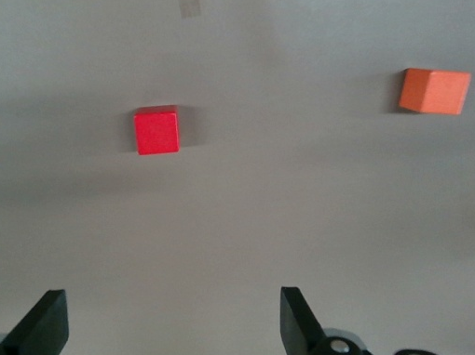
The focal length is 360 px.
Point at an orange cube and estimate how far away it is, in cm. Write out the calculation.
Position in the image: (434, 90)
Edge pixels: (432, 113), (435, 69)
Apparent size = sqrt((435 - 432)^2 + (113 - 69)^2) = 44 px
True size ≈ 5.0 cm
Distance from the camera = focal length * true size / apparent size = 360 * 5.0 / 44 = 40.9 cm
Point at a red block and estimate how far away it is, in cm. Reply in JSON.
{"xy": [156, 132], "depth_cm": 42.2}
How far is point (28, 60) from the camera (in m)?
0.43
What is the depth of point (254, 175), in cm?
49.0
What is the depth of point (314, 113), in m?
0.47
